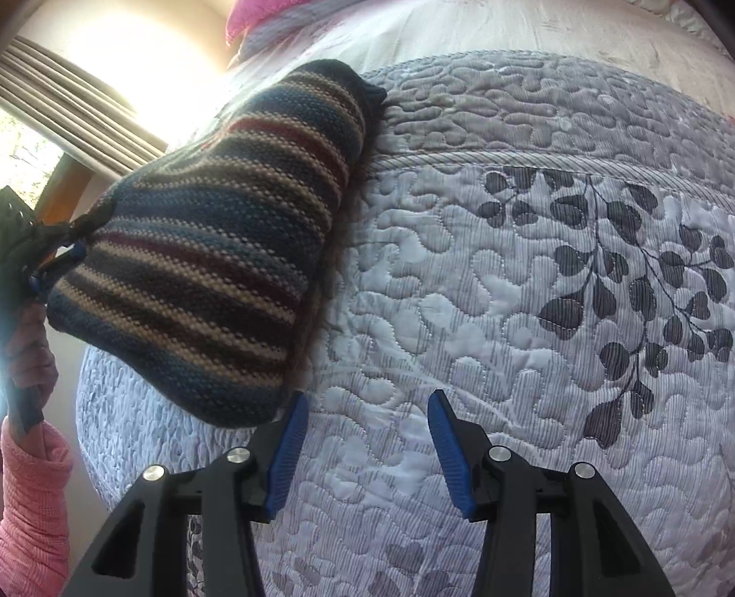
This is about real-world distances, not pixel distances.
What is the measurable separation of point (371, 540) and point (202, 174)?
240 millimetres

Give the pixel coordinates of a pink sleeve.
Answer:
[29,514]

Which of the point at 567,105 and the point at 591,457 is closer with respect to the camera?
the point at 591,457

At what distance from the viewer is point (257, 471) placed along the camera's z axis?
0.069 m

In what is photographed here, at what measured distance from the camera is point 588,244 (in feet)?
0.449

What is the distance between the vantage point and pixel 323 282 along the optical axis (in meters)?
0.212

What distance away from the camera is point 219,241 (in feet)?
0.507

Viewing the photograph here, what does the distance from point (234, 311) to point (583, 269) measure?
0.196 meters

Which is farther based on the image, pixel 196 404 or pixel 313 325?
pixel 313 325

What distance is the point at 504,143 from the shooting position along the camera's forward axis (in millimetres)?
178

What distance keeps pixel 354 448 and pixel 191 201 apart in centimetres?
17.6

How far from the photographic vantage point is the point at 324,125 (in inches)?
7.13

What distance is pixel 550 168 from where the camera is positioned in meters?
0.159

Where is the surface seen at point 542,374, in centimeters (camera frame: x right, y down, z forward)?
(8.9, 3.7, 12.9)

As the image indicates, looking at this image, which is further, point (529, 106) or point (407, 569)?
point (529, 106)

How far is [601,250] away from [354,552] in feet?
0.733

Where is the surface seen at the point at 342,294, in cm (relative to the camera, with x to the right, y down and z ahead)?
(-1.7, -0.3, 20.0)

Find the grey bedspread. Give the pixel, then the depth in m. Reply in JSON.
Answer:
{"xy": [513, 329], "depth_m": 0.143}

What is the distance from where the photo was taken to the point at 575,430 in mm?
112
